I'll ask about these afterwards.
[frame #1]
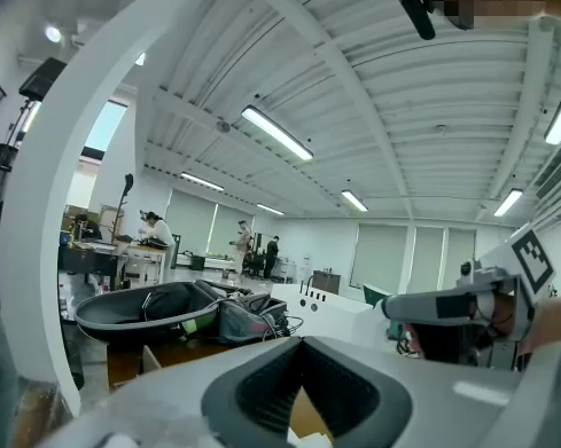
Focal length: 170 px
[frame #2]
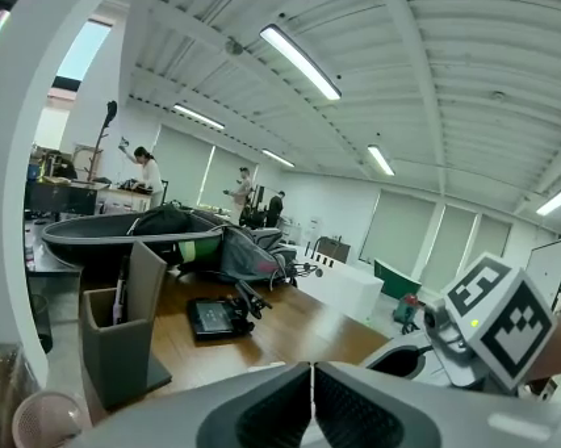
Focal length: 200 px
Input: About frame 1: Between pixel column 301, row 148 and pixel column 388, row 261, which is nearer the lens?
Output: pixel column 301, row 148
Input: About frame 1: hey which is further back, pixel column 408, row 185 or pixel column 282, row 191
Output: pixel column 282, row 191
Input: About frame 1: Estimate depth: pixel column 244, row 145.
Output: 273 centimeters
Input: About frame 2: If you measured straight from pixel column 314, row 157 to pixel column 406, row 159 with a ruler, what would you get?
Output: 218 centimeters
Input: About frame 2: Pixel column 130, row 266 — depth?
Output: 20 centimeters
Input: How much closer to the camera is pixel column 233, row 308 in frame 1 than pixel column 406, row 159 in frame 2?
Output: 283 centimeters
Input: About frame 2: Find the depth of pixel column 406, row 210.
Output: 406 centimeters
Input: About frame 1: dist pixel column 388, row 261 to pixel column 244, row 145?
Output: 420 centimeters
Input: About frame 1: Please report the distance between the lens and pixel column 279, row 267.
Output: 522 centimeters
